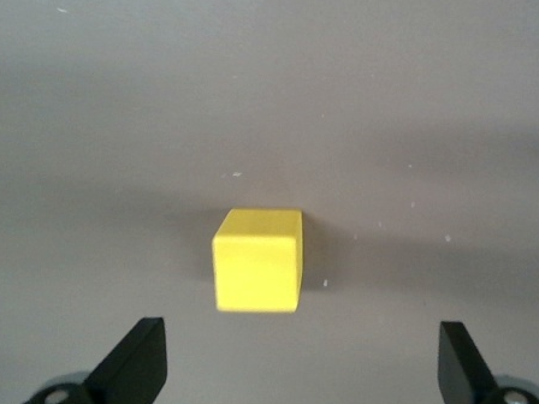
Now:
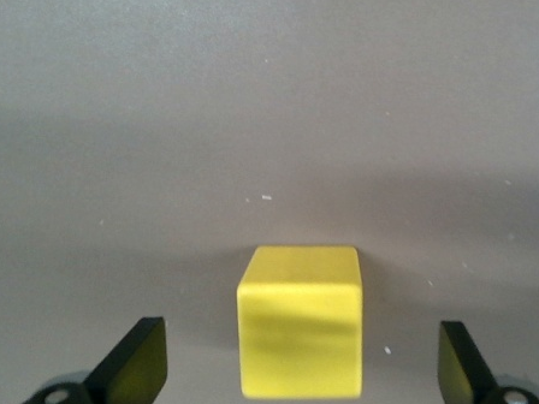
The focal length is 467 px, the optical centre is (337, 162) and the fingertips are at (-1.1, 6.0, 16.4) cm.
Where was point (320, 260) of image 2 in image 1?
[274, 219]
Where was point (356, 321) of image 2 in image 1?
[293, 261]
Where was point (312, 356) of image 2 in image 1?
[264, 284]
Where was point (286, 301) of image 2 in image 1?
[247, 247]
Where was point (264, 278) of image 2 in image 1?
[233, 231]
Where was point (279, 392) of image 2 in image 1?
[241, 307]
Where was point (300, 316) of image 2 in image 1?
[256, 258]
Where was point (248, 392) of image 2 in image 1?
[221, 307]
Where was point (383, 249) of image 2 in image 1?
[321, 212]
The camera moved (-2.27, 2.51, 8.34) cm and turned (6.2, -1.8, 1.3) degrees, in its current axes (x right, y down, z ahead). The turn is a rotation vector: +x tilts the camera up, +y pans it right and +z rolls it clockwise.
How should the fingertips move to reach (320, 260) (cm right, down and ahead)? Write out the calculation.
Match in image 1: (274, 219)
Lens distortion: small
Without the rotation = (274, 219) rotated by (-6.2, 1.8, -1.3) degrees = (290, 272)
Shift in x = 290 - 320 = -30 px
Pixels from centre = 290 - 337 = -47 px
Depth = (focal length × move right - pixels from centre × move ahead) / shift = (467 × (-2.27) - (-47) × 8.34) / (-30) = (-1060.09 - (-391.98)) / (-30) = -668.11 / (-30) = 22.3 cm
Right of the camera = (x - centre x) × depth / focal length = (320 - 337) × 22.3 / 467 = -0.8 cm
Down from the camera = (y - centre y) × depth / focal length = (260 - 162) × 22.3 / 467 = 4.7 cm
Offset = (right, down, depth) - fingertips = (-0.8, 4.7, 22.3) - (-1.1, 6.0, 16.4) = (0.3, -1.3, 5.9) cm
Between the fingers? no
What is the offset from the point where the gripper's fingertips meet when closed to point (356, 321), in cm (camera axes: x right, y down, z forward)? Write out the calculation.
Match in image 1: (293, 261)
Lens distortion: small
Without the rotation = (293, 261) rotated by (-6.2, 1.8, -1.3) degrees = (310, 316)
Shift in x = 310 - 356 = -46 px
Pixels from centre = 310 - 337 = -27 px
Depth = (focal length × move right - pixels from centre × move ahead) / shift = (467 × (-2.27) - (-27) × 8.34) / (-46) = (-1060.09 - (-225.18)) / (-46) = -834.91 / (-46) = 18.2 cm
Right of the camera = (x - centre x) × depth / focal length = (356 - 337) × 18.2 / 467 = 0.7 cm
Down from the camera = (y - centre y) × depth / focal length = (321 - 162) × 18.2 / 467 = 6.2 cm
Offset = (right, down, depth) - fingertips = (0.7, 6.2, 18.2) - (-1.1, 6.0, 16.4) = (1.8, 0.2, 1.8) cm
Between the fingers? no
